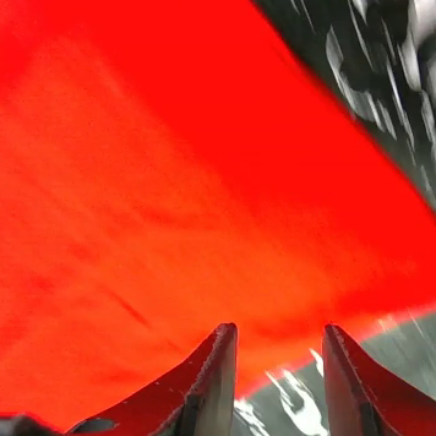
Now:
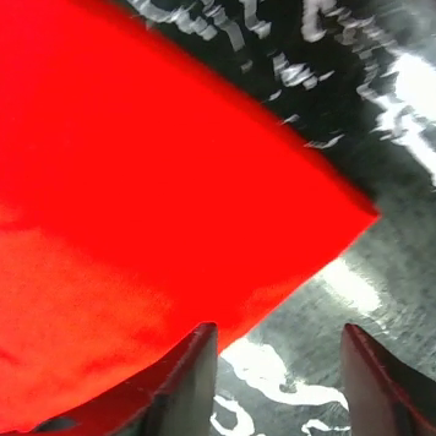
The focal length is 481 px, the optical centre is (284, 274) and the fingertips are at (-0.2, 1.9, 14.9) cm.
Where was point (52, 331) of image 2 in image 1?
[184, 308]
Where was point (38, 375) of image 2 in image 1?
[159, 340]
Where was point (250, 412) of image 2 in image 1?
[318, 404]
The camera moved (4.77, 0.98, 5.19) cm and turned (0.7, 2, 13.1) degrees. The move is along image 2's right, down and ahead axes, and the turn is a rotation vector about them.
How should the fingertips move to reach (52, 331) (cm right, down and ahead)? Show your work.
In image 1: (184, 308)
Lens distortion: small
Without the rotation = (184, 308) rotated by (-0.7, -2, -13.1) degrees = (177, 338)
Disparity in x = 177 - 52 = 125 px
Pixels from centre = 177 - 284 = -107 px
Depth = (focal length * move right - pixels from centre * move ahead) / disparity = (481 * 4.77 - (-107) * 5.19) / 125 = (2294.37 - (-555.33)) / 125 = 2849.7 / 125 = 22.8 cm
Right of the camera = (x - centre x) * depth / focal length = (52 - 284) * 22.8 / 481 = -11.0 cm
Down from the camera = (y - centre y) * depth / focal length = (331 - 274) * 22.8 / 481 = 2.7 cm
Offset = (right, down, depth) - fingertips = (-11.0, 2.7, 22.8) - (-0.2, 1.9, 14.9) = (-10.8, 0.8, 7.9) cm
Between the fingers? no
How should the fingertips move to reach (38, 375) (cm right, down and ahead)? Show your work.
In image 1: (159, 340)
Lens distortion: small
Without the rotation = (159, 340) rotated by (-0.7, -2, -13.1) degrees = (160, 375)
Disparity in x = 160 - 38 = 122 px
Pixels from centre = 160 - 284 = -124 px
Depth = (focal length * move right - pixels from centre * move ahead) / disparity = (481 * 4.77 - (-124) * 5.19) / 122 = (2294.37 - (-643.56)) / 122 = 2937.93 / 122 = 24.1 cm
Right of the camera = (x - centre x) * depth / focal length = (38 - 284) * 24.1 / 481 = -12.3 cm
Down from the camera = (y - centre y) * depth / focal length = (375 - 274) * 24.1 / 481 = 5.1 cm
Offset = (right, down, depth) - fingertips = (-12.3, 5.1, 24.1) - (-0.2, 1.9, 14.9) = (-12.1, 3.2, 9.2) cm
Between the fingers? no
